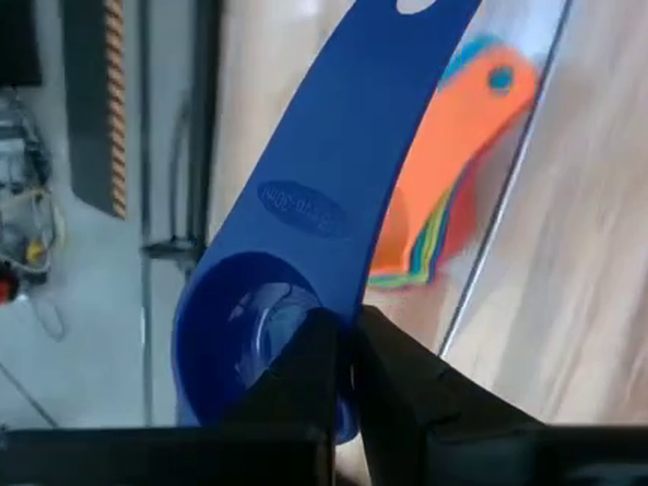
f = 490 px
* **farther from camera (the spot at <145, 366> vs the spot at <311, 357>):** The spot at <145, 366>
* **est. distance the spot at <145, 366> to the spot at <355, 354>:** 2.63 m
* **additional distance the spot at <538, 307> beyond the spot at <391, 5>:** 0.16 m
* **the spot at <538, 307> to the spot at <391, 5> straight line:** 0.22 m
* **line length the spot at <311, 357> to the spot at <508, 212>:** 0.24 m
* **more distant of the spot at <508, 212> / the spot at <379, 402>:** The spot at <508, 212>
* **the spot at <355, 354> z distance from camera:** 0.09 m
